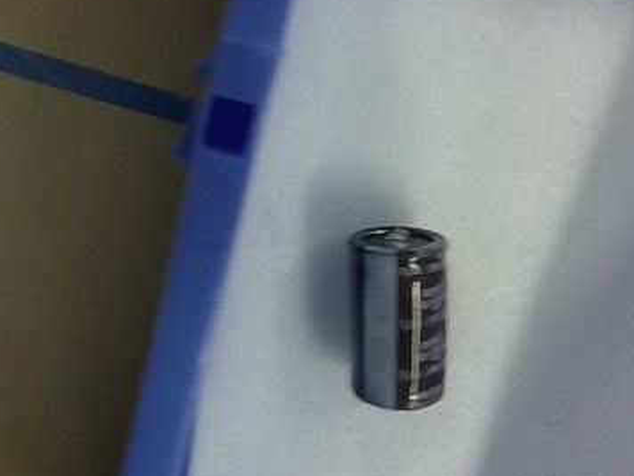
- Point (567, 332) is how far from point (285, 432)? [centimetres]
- Best guess: 11.3 cm.
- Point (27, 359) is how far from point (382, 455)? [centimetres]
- Best guess: 14.3 cm.
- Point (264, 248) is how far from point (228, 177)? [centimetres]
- Best guess: 10.4 cm.
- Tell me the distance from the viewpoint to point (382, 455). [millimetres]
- 331 mm from the camera.
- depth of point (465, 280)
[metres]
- The depth is 0.313 m.
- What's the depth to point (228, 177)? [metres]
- 0.202 m.
